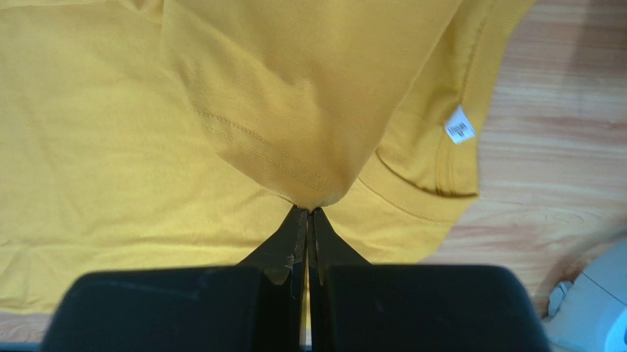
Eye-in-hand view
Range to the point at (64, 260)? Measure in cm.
approx. 26.4 centimetres
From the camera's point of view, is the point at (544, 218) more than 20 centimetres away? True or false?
true
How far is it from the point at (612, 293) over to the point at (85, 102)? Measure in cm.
approx. 38.8 centimetres
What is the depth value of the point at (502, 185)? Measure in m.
approx. 0.228 metres
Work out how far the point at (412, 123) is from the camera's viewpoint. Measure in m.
approx. 0.202 metres
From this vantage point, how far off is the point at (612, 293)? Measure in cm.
approx. 23.2 centimetres
